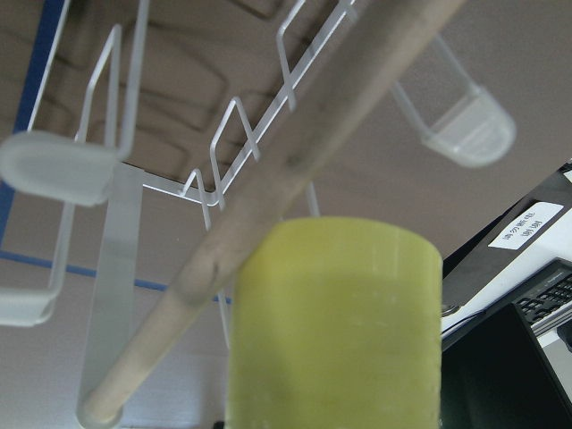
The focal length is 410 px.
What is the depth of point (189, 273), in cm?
11.8
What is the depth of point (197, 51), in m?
0.244
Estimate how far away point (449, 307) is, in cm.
62.0
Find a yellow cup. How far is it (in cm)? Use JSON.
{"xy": [336, 339], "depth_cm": 10.2}
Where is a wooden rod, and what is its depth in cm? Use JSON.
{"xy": [394, 30], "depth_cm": 7.5}
